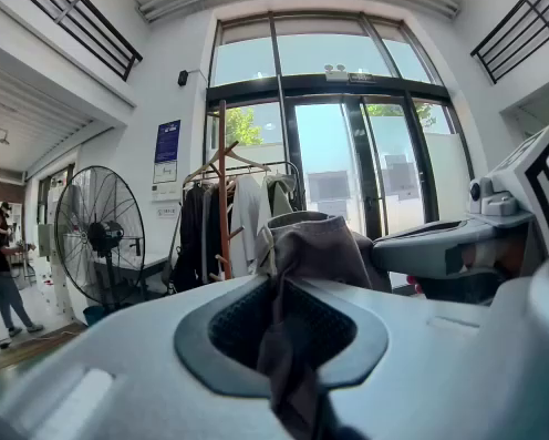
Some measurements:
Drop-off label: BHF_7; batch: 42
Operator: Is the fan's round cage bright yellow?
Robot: No, the fan's round cage is dark.
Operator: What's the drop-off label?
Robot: The drop-off label is BHF_7.
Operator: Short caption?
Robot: Gripper holding dark cloth near glass doors
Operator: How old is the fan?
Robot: Can't tell from the photo
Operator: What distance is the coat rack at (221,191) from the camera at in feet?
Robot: 2.3
